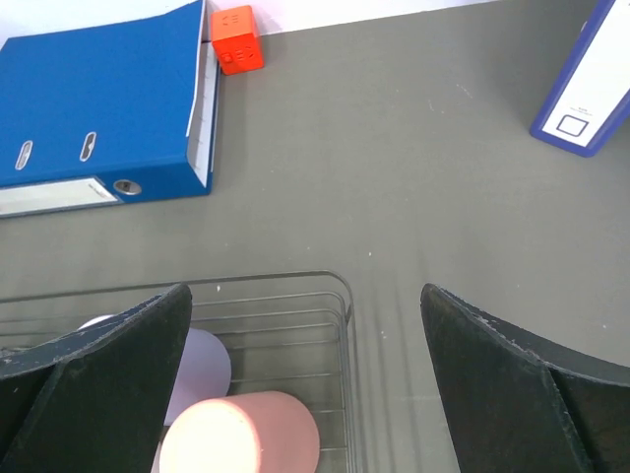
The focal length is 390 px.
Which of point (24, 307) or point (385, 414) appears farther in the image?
point (24, 307)

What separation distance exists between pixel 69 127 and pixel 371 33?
42.2 cm

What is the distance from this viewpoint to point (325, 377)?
0.368m

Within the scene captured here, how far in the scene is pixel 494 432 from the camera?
0.090m

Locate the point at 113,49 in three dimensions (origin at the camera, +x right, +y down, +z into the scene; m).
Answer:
(-0.274, -0.259, 0.520)

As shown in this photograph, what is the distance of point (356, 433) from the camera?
345 mm

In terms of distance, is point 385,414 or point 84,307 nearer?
point 385,414

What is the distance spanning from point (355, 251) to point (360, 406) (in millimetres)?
154

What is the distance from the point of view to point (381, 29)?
0.559 meters

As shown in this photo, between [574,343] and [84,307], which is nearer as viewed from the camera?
[574,343]

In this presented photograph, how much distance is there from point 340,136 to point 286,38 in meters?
0.208

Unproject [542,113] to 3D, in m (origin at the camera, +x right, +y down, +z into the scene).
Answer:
(0.252, -0.139, 0.422)

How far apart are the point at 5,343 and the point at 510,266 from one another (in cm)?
55.5

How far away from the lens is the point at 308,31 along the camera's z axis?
577 millimetres

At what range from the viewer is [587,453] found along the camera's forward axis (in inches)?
2.49

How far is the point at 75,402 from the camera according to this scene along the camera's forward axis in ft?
0.249

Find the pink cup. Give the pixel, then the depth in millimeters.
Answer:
(241, 434), 216 millimeters

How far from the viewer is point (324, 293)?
358mm
